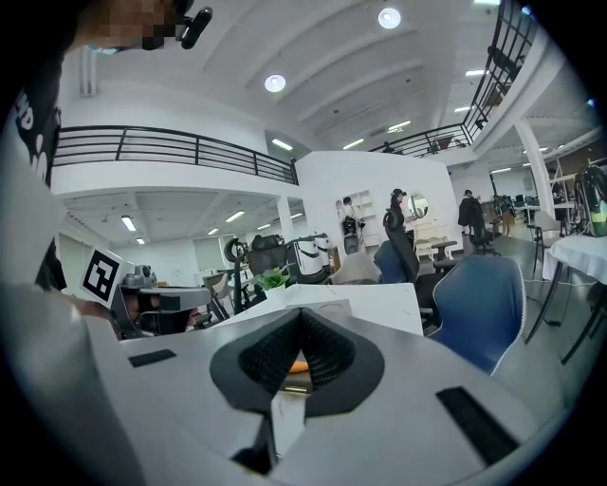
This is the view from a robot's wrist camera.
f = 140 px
<question>Taking depth into account, what's the distance between pixel 381,170 and the spot @ 298,365?</question>
<answer>3.78 m</answer>
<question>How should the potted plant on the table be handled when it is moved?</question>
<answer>Hold it gently and keep it upright</answer>
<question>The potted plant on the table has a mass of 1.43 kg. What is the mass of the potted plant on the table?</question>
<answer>1.43 kg</answer>
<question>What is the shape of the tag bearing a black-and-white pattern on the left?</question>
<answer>The tag is square.</answer>
<question>Tell me which of pixel 248,210 and the spot @ 298,365 sits nearer to the lens.</question>
<answer>The spot @ 298,365</answer>
<question>From where this photo was taken, how far away is pixel 371,141?</question>
<answer>5.92 m</answer>
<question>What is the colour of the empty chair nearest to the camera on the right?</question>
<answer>Dark blue</answer>
